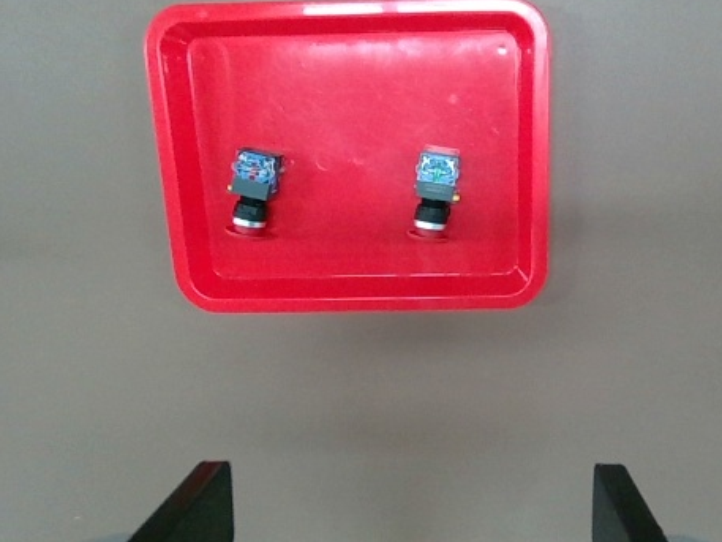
Question: What's the distance from my viewpoint to the red tray located at (345, 87)? Report lengths in inches. Just the number.
Answer: 20.9

Question: Width of the red tray located at (345, 87) please. Report lengths in inches. Just the number.
Answer: 12.9

